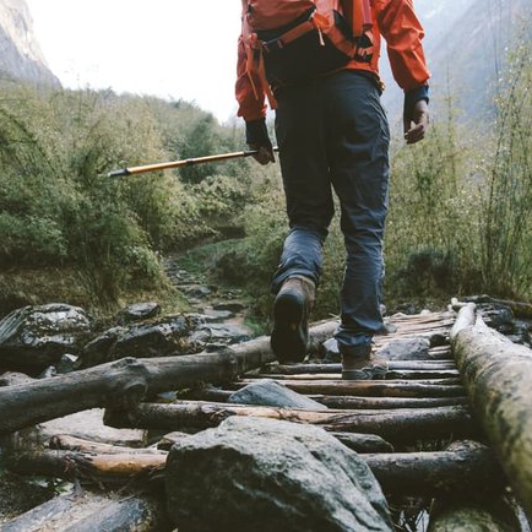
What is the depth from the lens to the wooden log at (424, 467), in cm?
122.9
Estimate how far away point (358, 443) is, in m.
1.442
